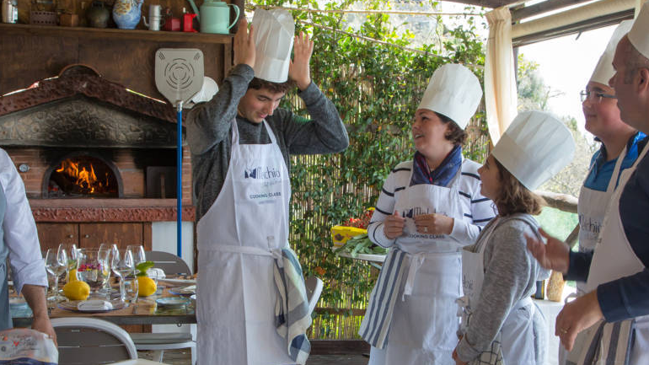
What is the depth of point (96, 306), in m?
3.432
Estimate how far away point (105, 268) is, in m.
3.857
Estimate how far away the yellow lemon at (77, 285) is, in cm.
354.5
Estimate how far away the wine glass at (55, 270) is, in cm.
391.0
